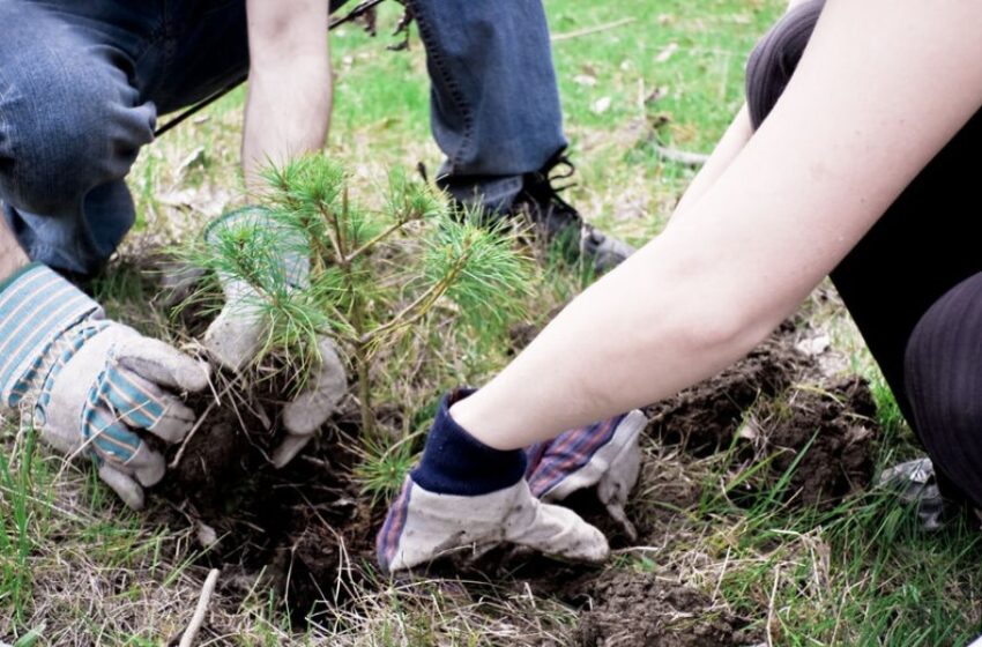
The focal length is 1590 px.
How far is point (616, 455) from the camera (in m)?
1.407
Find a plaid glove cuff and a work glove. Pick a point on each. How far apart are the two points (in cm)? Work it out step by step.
Plaid glove cuff: at (463, 459), depth: about 126.1 cm
Work glove: at (252, 327), depth: about 138.7 cm
Gap in the image plane: about 21.4 cm
Depth gap = 138.7 - 126.1 = 12.6 cm
Total distance = sqrt(gap in the image plane^2 + depth gap^2) = sqrt(21.4^2 + 12.6^2) = 24.8 cm
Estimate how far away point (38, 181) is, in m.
1.543
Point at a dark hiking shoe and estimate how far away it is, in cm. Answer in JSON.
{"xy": [557, 217], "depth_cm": 186.7}
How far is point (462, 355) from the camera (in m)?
1.619
